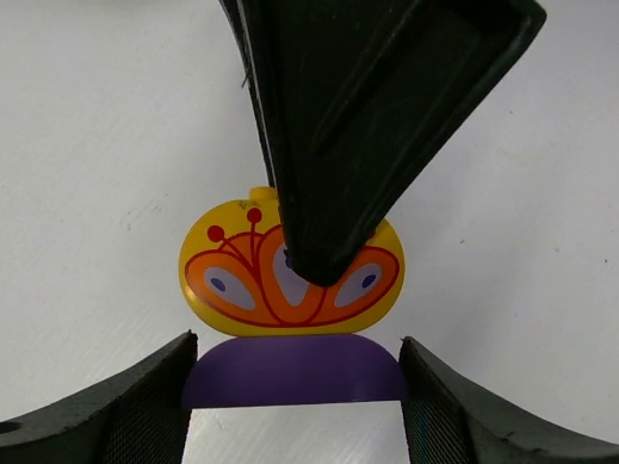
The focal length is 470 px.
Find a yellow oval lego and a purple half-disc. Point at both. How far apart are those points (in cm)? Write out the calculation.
Yellow oval lego: pixel (240, 285), depth ≈ 12.6 cm
Purple half-disc: pixel (338, 369), depth ≈ 12.8 cm
Offset across the image ≈ 3.5 cm
Depth offset = 12.8 − 12.6 = 0.2 cm
Total distance = √(offset across the image² + depth offset²) = √(3.5² + 0.2²) = 3.5 cm
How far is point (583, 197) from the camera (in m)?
0.334
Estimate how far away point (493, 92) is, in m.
0.343
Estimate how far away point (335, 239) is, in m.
0.116
